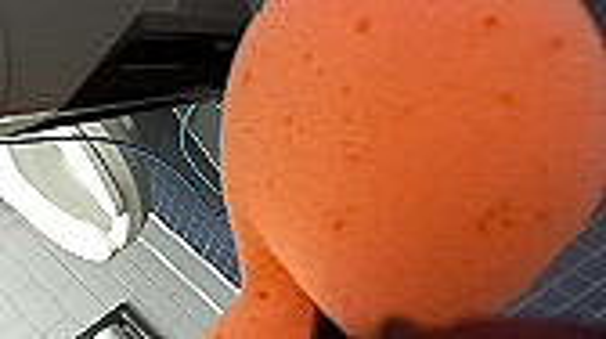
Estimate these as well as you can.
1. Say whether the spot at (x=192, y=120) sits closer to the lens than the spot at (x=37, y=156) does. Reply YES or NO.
YES
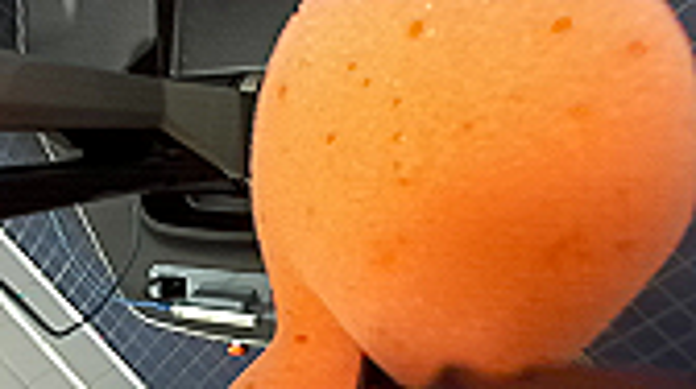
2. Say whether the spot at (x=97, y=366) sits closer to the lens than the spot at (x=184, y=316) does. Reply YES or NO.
NO
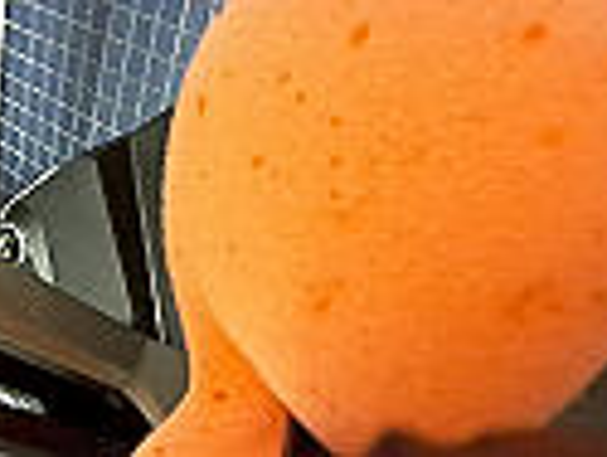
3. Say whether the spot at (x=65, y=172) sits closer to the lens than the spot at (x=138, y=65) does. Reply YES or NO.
YES
